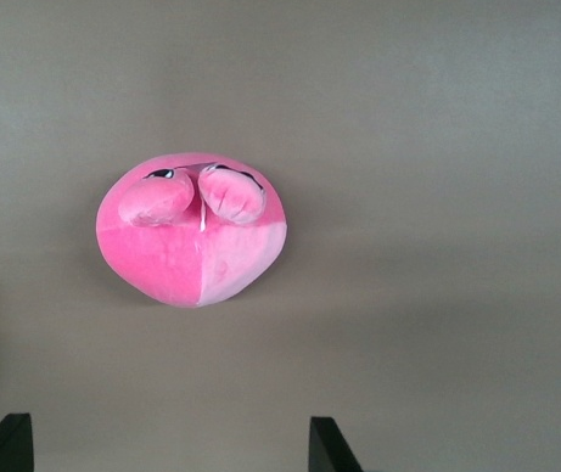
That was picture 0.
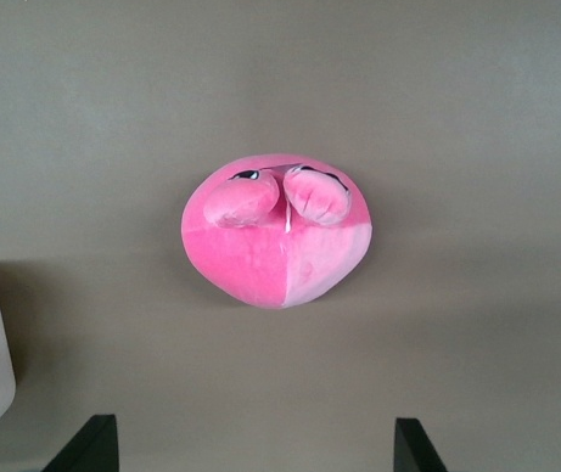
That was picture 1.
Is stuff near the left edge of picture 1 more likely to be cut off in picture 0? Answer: yes
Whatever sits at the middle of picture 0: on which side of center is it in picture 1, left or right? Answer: right
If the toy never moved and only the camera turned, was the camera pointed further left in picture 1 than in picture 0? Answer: yes
